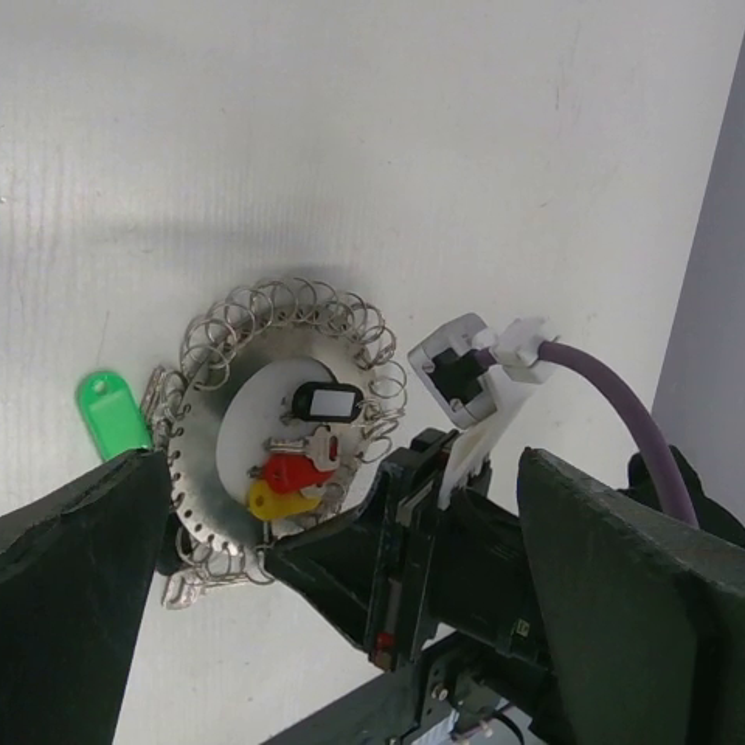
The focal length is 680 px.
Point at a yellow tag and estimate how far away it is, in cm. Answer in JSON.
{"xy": [270, 505], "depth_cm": 36.1}
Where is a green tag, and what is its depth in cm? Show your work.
Position in the image: (106, 402)
Edges: (87, 425), (135, 403)
Span in the image = √((135 − 87)² + (425 − 403)²) = 53 px
Physical span ≈ 2.2 cm
Distance from the camera = focal length × physical span ÷ span in the image = 680 × 2.2 ÷ 53 = 28.2 cm
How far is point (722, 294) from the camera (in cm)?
68.9
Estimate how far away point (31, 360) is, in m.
0.268
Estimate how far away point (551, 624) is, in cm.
12.4
